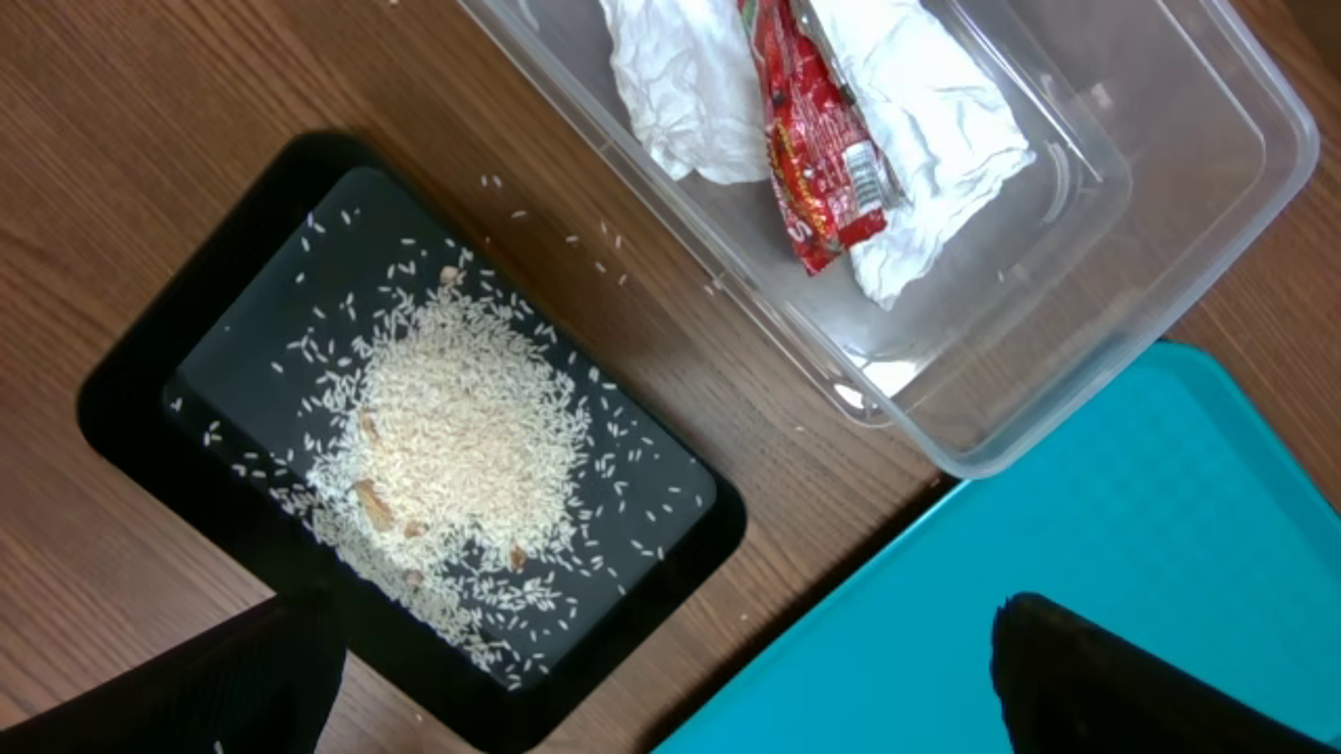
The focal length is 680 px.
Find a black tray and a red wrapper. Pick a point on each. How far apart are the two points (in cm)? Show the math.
Black tray: at (183, 375), depth ≈ 34.0 cm
Red wrapper: at (830, 179), depth ≈ 31.7 cm
Offset in the image plane ≈ 33.3 cm
Depth offset = 34.0 - 31.7 = 2.3 cm
Distance = √(offset in the image plane² + depth offset²) = √(33.3² + 2.3²) = 33.4 cm
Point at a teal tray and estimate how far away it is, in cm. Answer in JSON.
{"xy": [1161, 522], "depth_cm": 38.3}
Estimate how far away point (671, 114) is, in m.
0.309
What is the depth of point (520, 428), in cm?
35.2
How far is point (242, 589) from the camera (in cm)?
36.1
